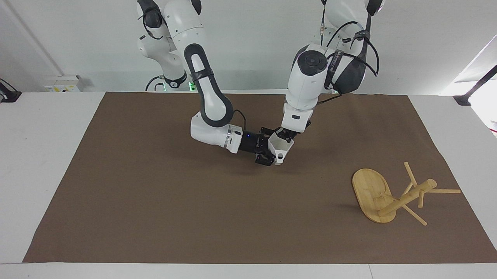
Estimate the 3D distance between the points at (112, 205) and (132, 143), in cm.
28.5
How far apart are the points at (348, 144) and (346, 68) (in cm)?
55.6
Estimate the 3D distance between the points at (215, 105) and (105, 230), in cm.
59.4
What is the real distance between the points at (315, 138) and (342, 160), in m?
0.150
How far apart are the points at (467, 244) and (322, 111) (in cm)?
73.4
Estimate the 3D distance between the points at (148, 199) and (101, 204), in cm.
17.1
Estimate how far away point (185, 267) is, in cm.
77.3
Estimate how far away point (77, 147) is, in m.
1.032
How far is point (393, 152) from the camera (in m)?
1.051
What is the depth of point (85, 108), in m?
1.168
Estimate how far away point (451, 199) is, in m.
0.931
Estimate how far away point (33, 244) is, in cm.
80.1
